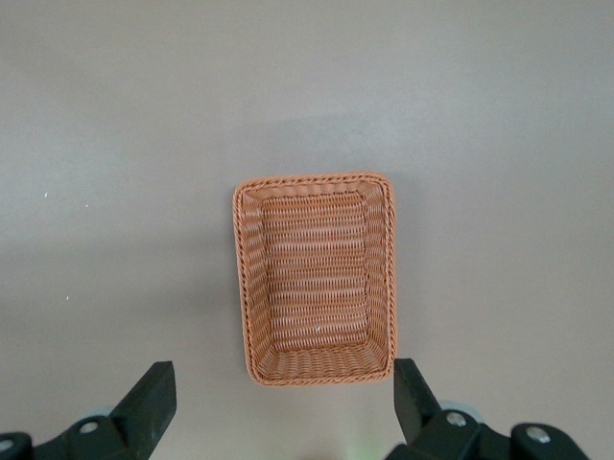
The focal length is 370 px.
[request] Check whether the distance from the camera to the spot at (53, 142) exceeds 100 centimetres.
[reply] No.
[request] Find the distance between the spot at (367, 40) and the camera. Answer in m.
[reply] 0.575 metres.
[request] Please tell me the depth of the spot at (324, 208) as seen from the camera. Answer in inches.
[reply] 24.3 inches.
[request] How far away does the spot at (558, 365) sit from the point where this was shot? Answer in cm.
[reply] 65.5 centimetres.
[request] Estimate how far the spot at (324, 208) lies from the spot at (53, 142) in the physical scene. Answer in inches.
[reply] 18.2 inches.
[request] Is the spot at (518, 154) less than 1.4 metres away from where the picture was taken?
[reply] Yes.
